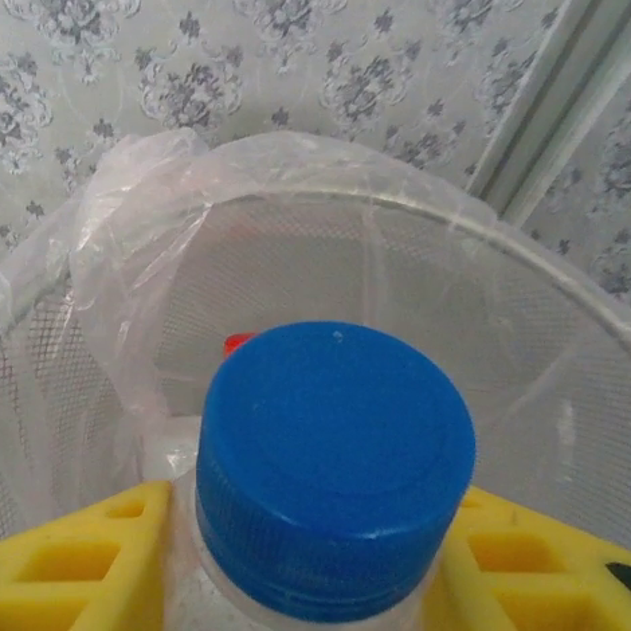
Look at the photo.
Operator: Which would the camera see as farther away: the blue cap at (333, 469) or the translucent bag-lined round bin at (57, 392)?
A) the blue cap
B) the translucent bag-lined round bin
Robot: B) the translucent bag-lined round bin
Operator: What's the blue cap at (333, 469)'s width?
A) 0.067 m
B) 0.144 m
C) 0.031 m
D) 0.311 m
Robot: C) 0.031 m
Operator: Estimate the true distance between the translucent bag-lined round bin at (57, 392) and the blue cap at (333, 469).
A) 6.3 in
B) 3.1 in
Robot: A) 6.3 in
